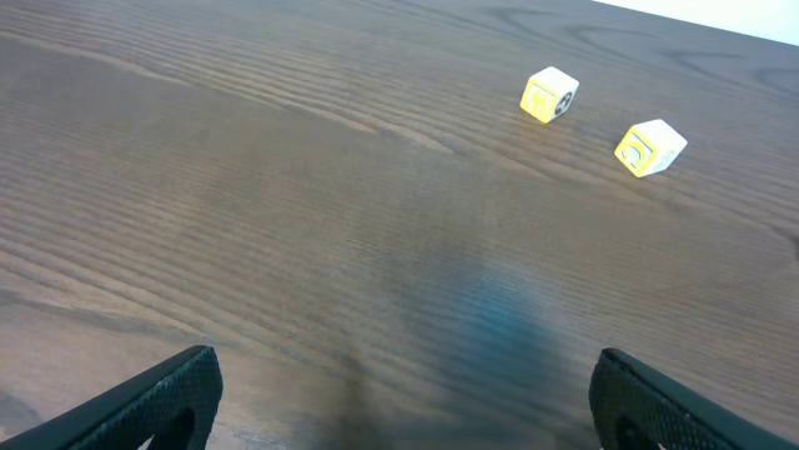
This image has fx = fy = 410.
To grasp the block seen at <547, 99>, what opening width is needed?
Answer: Around 4.0 centimeters
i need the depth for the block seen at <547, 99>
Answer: Around 32.9 centimeters
